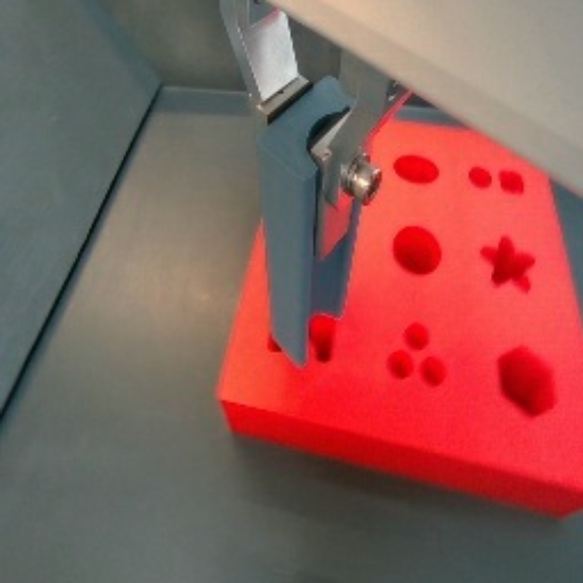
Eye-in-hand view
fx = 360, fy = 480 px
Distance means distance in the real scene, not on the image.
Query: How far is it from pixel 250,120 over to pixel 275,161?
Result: 32.8 centimetres
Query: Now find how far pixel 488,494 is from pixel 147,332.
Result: 27.0 centimetres
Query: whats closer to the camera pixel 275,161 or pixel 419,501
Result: Pixel 275,161
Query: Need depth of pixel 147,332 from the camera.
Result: 29.9 centimetres
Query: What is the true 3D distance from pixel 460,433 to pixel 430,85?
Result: 18.3 centimetres
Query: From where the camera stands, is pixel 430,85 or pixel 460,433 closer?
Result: Pixel 430,85
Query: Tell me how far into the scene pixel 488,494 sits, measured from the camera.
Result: 23.5 centimetres
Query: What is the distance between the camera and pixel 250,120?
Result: 42.2 centimetres
